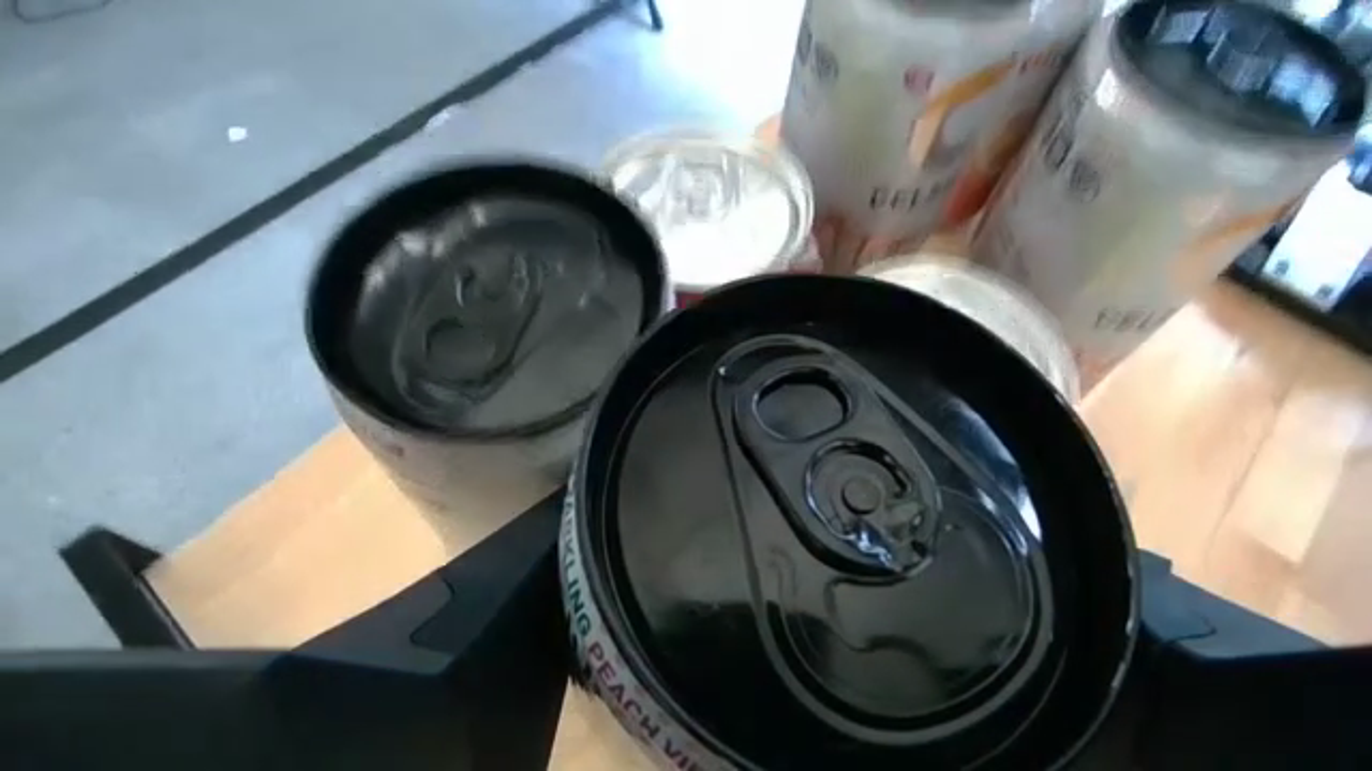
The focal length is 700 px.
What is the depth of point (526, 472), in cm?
9.9
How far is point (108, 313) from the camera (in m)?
1.403
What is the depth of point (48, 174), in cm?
158.1
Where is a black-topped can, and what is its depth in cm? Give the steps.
Pixel: (849, 590)
Edges: (564, 522), (1126, 522)
Apparent span = 1126 − 564 = 562 px
Real span ≈ 5.9 cm
Distance = focal length × real span ÷ apparent span = 700 × 5.9 ÷ 562 = 7.3 cm
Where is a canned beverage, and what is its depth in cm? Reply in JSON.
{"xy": [922, 73], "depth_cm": 16.5}
